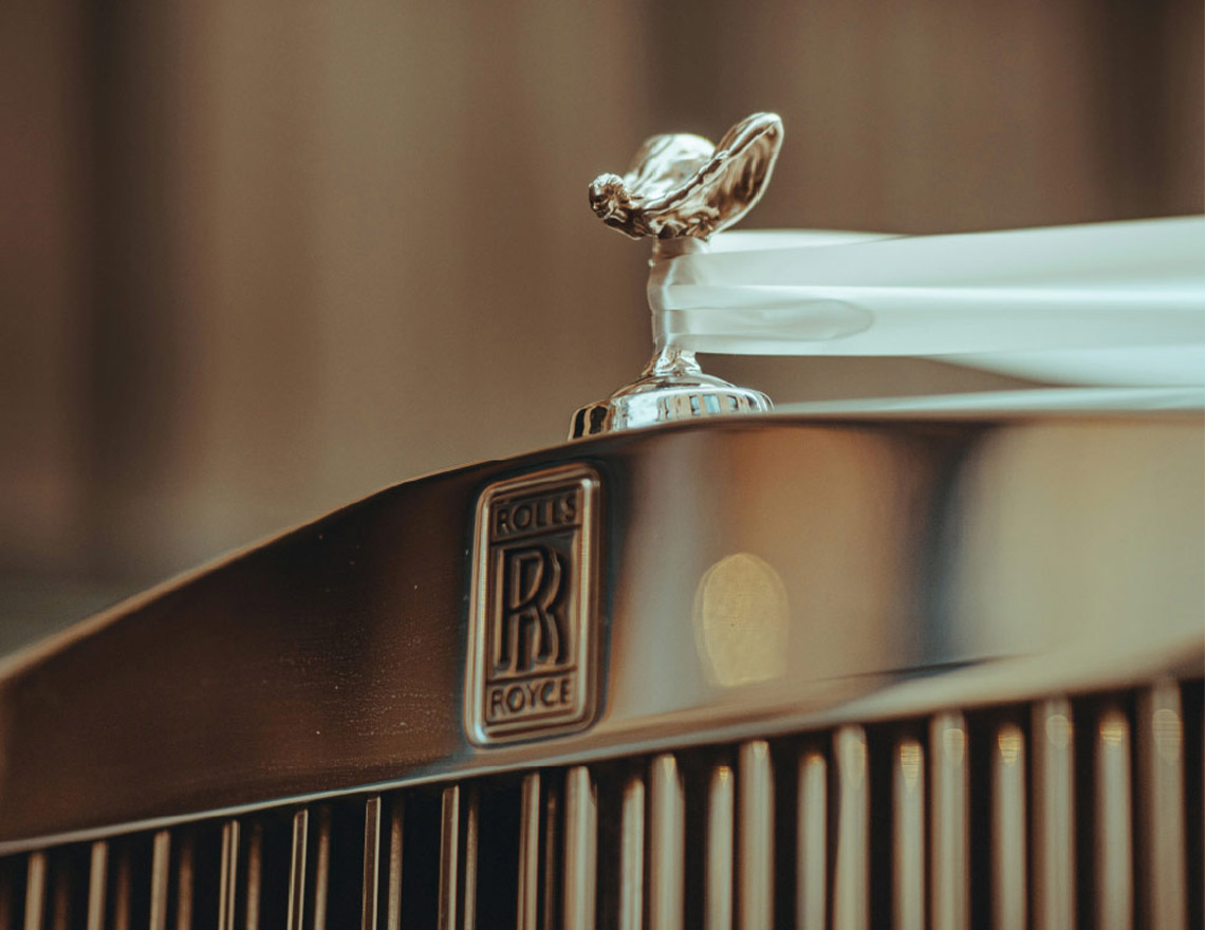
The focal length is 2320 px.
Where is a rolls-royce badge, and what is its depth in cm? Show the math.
Pixel: (533, 608)
Opposite edges: (521, 738), (548, 470)
Apparent span = sqrt((548 - 521)^2 + (738 - 470)^2) = 269 px
Physical span ≈ 10.1 cm
Distance from the camera = focal length * physical span / apparent span = 2320 * 10.1 / 269 = 87.1 cm
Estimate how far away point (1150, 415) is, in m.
0.81
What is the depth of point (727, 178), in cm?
96.3
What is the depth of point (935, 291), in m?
1.00
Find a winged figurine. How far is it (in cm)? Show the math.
Pixel: (689, 181)
Opposite edges: (598, 215), (781, 145)
Apparent span = sqrt((781 - 598)^2 + (215 - 145)^2) = 196 px
Physical span ≈ 8.3 cm
Distance from the camera = focal length * physical span / apparent span = 2320 * 8.3 / 196 = 98.2 cm
